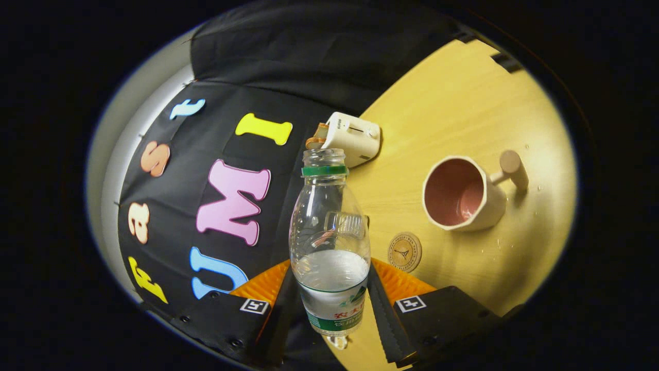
**What's the distance from my viewpoint to the point at x=194, y=219? Tell me briefly.**
Maybe 19.5 inches.

**how far away is the small white toaster at x=355, y=138 from the camera in this shot
Tell me briefly.**
That's 16.9 inches.

**Depth of the table at x=463, y=113 from the viewer? Tell me briefly.**
8.4 inches or so.

**Find the real distance, not the image one, between the bottle at x=329, y=242 and the small white toaster at x=355, y=138. Tell me briefly.**
Just about 15.3 inches.

**How far is the coaster at x=404, y=252 located from the table at x=463, y=113? Tell me briefly.**
They're about 12.8 inches apart.

**What is the distance between the camera and the coaster at x=404, y=252? Tell me briefly.**
Around 10.8 inches.

